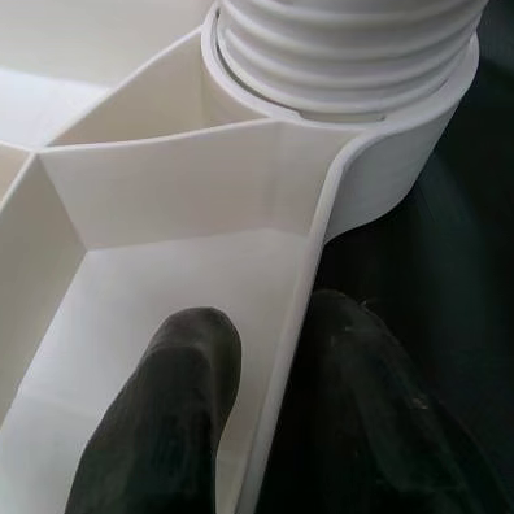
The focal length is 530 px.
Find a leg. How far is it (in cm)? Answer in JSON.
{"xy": [353, 38], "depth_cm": 8.0}
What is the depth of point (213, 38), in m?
0.103
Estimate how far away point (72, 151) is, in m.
0.109
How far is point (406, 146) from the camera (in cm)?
9.5
